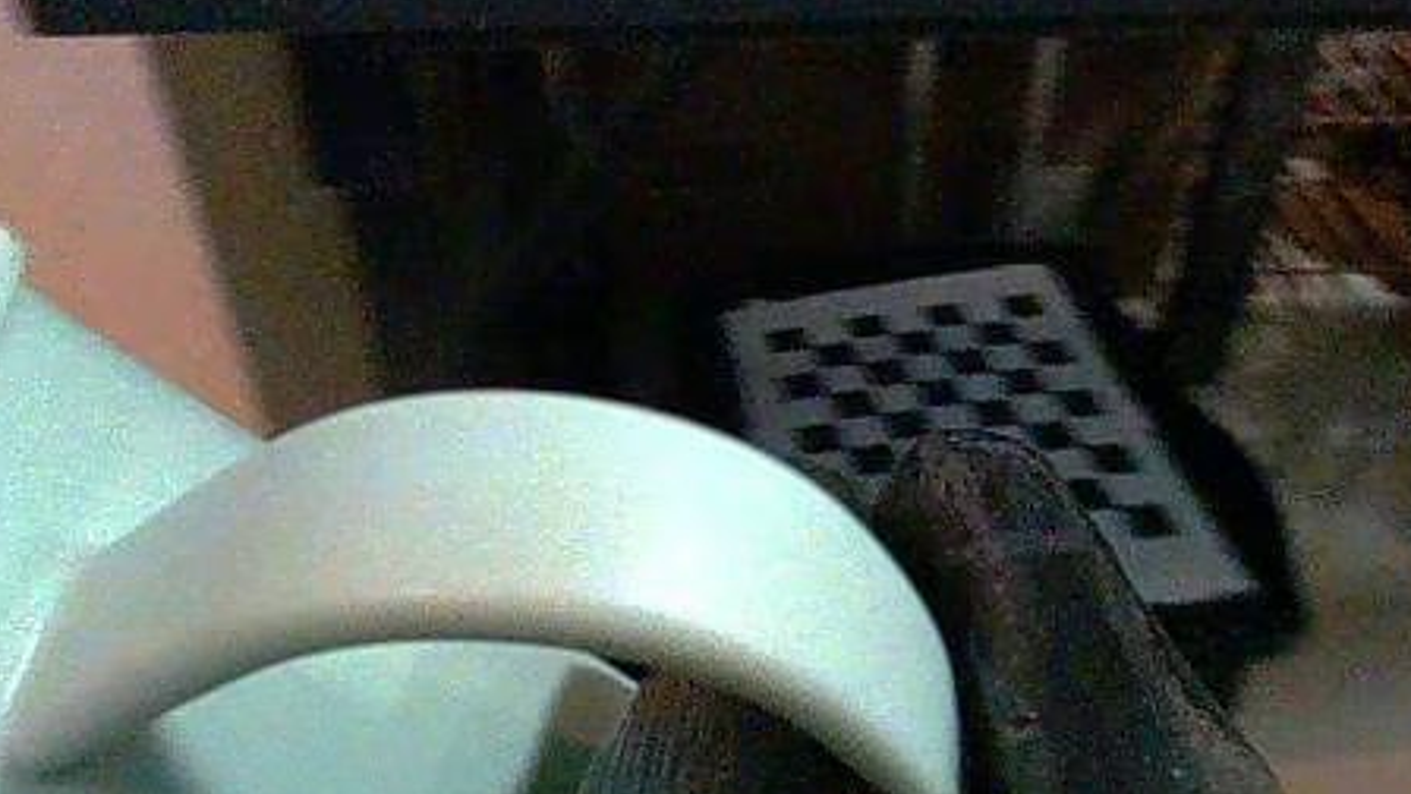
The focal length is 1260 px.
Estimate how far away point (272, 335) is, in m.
0.563
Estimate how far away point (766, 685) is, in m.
0.061
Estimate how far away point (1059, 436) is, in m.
0.885
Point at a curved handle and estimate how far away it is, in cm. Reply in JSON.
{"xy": [618, 530], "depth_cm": 6.2}
